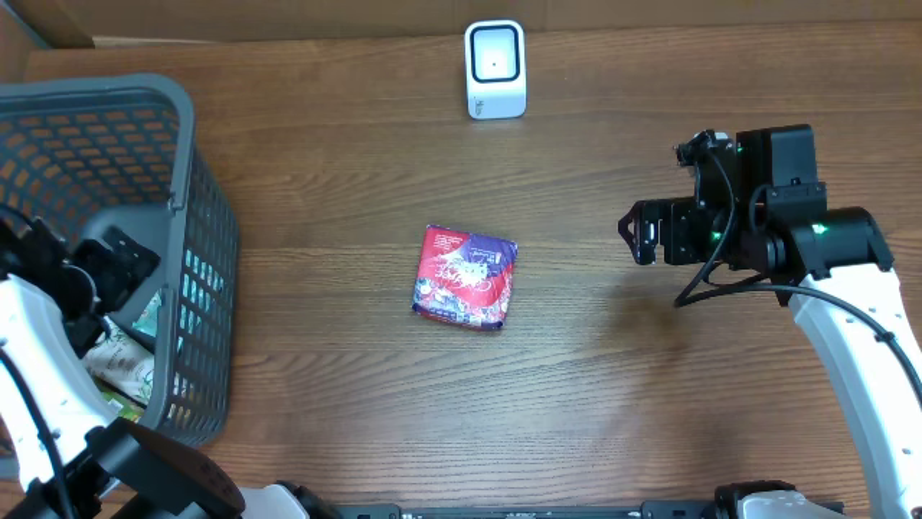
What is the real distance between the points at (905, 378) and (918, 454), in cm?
5.0
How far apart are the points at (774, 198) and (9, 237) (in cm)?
67.4
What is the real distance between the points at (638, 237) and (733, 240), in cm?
9.9
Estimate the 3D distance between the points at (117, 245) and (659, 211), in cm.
57.1
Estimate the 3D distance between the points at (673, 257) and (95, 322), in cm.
59.6
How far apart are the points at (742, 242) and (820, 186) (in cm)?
7.9
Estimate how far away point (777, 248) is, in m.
0.508
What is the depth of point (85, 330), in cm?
68.1
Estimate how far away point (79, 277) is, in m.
0.643
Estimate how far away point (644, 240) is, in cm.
67.3
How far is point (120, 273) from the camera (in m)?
0.680
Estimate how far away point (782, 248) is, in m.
0.507
